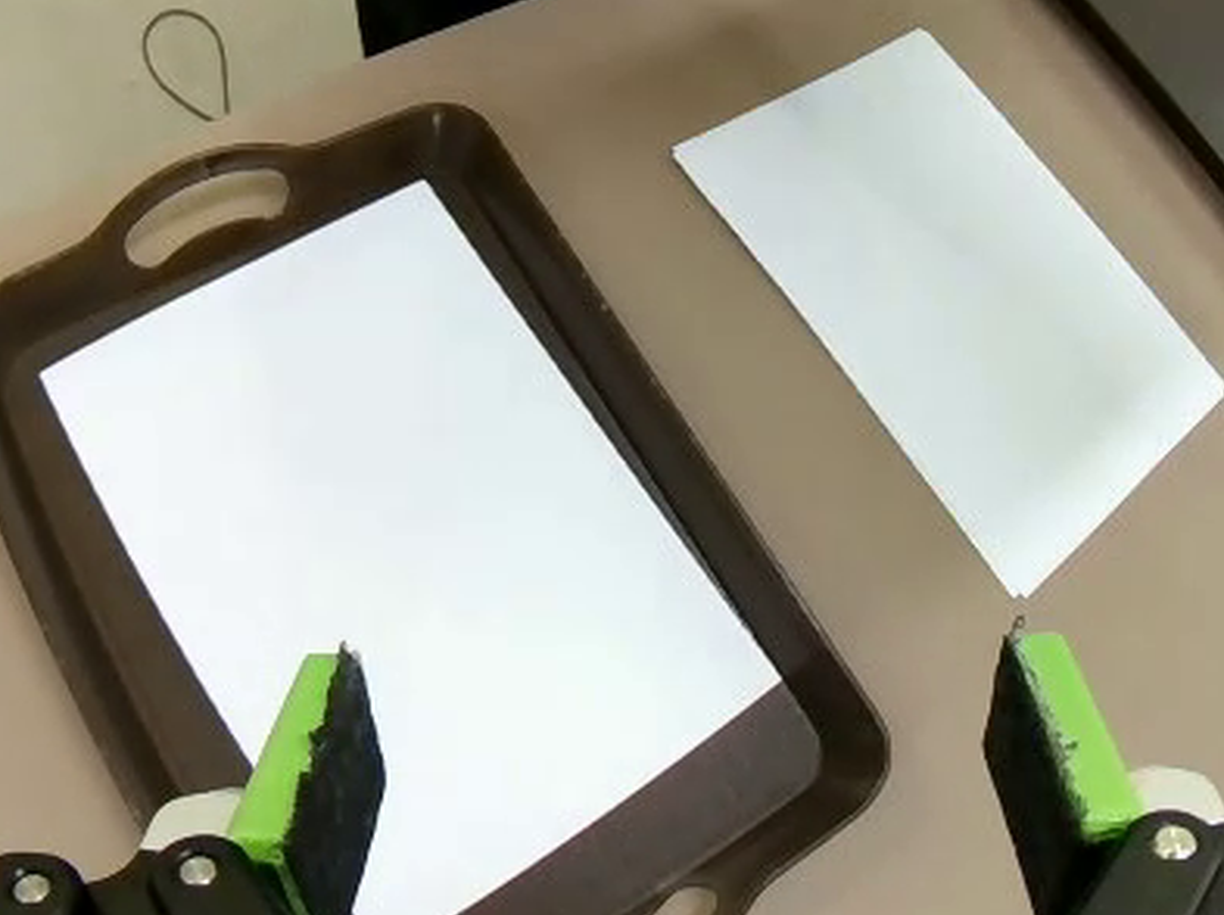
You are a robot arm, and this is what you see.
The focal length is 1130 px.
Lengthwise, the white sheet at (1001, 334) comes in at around 29.7 centimetres.
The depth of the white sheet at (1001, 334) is 60.1 centimetres.
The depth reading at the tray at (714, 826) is 44.9 centimetres.
